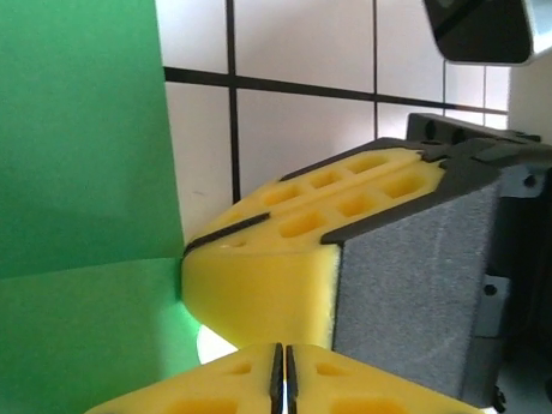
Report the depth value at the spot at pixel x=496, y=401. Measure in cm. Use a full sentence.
The range from the camera to the spot at pixel x=496, y=401 is 12.2 centimetres.
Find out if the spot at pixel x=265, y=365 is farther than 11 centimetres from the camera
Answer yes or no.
no
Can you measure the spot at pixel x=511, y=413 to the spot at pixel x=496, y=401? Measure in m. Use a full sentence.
As the crow flies, the spot at pixel x=511, y=413 to the spot at pixel x=496, y=401 is 0.006 metres.
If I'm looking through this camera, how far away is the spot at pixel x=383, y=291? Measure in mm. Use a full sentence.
The spot at pixel x=383, y=291 sits 96 millimetres from the camera.
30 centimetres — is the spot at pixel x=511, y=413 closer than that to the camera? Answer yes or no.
yes
